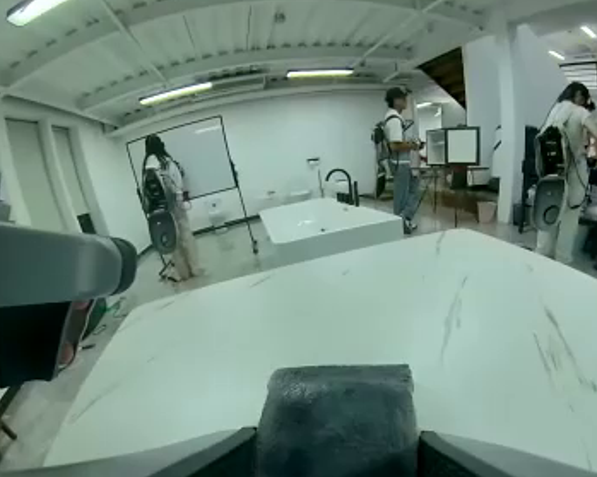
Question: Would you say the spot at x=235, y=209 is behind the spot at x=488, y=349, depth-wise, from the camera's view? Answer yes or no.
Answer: Yes.

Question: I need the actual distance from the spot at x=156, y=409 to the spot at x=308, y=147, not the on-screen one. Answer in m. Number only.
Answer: 5.61

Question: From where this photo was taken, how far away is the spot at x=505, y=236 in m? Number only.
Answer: 2.36

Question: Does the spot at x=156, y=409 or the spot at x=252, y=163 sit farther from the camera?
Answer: spot at x=252, y=163

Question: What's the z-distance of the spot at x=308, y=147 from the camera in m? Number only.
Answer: 5.42

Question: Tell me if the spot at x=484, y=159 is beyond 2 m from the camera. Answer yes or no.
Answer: Yes.

